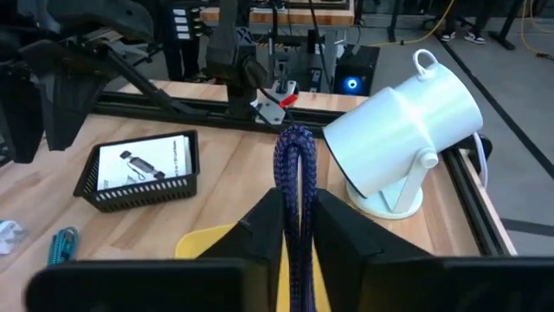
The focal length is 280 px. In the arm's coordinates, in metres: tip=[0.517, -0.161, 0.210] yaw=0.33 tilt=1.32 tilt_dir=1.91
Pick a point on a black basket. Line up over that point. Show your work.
Black basket: at (114, 199)
Spot straight below the gripper: (302, 202)
Error right in the image ≈ -0.227 m
Error up in the image ≈ 0.188 m
Image right, in the arm's axes = (cos(yaw), sin(yaw)) = (cos(0.33), sin(0.33)) = (0.946, 0.324)
Image up, in the arm's axes = (-sin(yaw), cos(yaw)) = (-0.324, 0.946)
Move = error right · image right + error up · image up = -0.227 · (0.946, 0.324) + 0.188 · (-0.324, 0.946) = (-0.276, 0.104) m
Goal = tip + move = (0.517, -0.161) + (-0.276, 0.104) = (0.241, -0.057) m
Length of the move = √((-0.276)² + 0.104²) = 0.295 m
Lined up before the move (within 0.02 m)? 0.295 ≥ 0.02, so no
